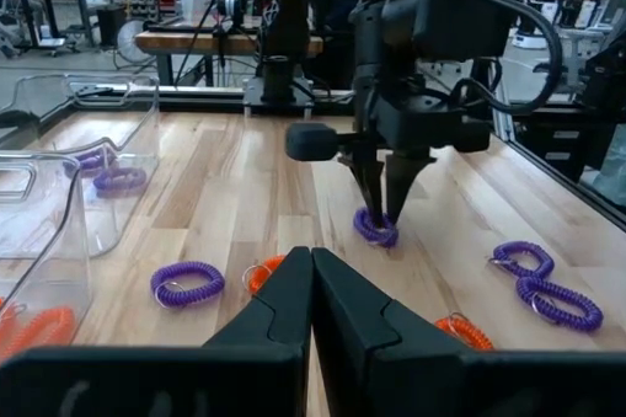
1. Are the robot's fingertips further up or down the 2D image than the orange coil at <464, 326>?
up
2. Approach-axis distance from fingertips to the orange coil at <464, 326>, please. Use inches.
5.1
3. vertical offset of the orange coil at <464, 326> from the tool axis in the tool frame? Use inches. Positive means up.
-4.7
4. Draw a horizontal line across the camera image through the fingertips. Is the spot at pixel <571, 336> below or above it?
below
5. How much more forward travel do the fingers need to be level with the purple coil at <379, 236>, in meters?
0.243
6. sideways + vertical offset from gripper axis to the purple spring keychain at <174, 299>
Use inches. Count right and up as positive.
[-3.5, -4.5]
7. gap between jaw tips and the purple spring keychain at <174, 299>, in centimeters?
21.1
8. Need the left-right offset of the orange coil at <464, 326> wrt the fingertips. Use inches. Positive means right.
+4.6
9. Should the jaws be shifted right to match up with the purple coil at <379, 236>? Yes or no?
yes
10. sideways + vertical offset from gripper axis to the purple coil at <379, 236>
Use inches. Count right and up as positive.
[+3.2, -4.1]
